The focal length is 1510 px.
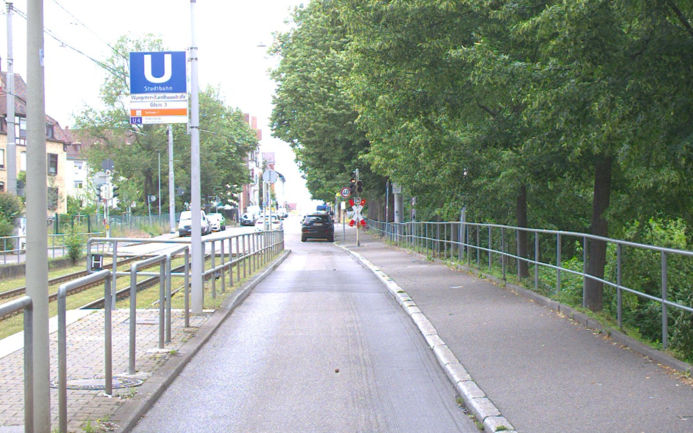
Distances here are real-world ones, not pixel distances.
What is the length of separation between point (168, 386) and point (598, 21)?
197 inches

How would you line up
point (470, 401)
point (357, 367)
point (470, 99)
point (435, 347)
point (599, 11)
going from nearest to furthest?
point (470, 401) < point (599, 11) < point (357, 367) < point (435, 347) < point (470, 99)

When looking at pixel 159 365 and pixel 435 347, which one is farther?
pixel 435 347

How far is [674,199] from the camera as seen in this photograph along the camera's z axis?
21.4 m

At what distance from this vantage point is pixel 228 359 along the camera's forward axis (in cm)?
1458

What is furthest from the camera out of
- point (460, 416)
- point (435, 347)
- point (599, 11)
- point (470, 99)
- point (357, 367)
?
point (470, 99)

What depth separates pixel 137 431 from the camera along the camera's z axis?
9.78m

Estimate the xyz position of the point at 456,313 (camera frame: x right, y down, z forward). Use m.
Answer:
(1.39, 1.22, 19.07)

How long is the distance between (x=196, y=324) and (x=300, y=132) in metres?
61.3

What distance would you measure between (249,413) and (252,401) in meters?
0.56

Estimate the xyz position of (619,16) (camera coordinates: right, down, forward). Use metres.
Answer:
(2.44, -1.77, 13.52)

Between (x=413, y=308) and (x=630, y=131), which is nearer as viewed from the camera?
(x=630, y=131)

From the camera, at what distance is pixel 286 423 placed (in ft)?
34.5

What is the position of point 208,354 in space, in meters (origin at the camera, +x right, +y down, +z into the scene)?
(-1.34, 1.34, 14.72)

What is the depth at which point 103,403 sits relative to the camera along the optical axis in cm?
1103

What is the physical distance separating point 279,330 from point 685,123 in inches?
213

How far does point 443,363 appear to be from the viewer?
47.4ft

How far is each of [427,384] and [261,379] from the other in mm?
1433

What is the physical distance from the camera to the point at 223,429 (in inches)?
405

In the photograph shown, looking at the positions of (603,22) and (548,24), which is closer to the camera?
(603,22)

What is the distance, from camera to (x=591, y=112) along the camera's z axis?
48.2ft

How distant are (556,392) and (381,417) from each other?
5.19 ft

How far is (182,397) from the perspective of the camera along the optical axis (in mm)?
11830
